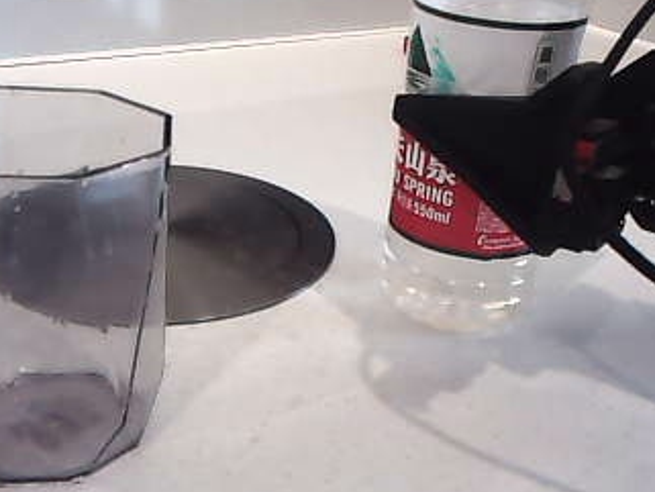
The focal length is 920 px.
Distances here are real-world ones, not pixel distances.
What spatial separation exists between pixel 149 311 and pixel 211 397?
65 millimetres

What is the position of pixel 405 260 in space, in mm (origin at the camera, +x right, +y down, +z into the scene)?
(32, 6, 383)

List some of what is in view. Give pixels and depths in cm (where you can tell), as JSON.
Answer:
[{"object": "clear faceted mug", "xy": [23, 272]}, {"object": "flat dark round disc", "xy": [245, 243], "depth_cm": 44.0}]

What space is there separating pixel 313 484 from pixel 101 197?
11.5 cm

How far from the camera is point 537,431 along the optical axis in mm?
327

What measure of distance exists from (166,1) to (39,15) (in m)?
0.10

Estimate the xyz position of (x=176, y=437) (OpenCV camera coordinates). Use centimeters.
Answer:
(-5.0, 6.4, 30.8)

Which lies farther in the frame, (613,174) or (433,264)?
(433,264)

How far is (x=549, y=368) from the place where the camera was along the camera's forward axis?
1.198ft

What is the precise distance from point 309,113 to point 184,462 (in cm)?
37.2

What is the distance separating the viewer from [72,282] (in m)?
0.25

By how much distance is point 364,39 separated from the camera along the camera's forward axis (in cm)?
83.4

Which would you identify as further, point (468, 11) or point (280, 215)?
point (280, 215)

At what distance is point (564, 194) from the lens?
1.034 ft

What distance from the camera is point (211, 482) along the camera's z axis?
28.9 cm

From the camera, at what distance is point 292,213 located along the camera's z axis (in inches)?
18.76

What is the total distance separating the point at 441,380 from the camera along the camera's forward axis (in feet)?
1.15
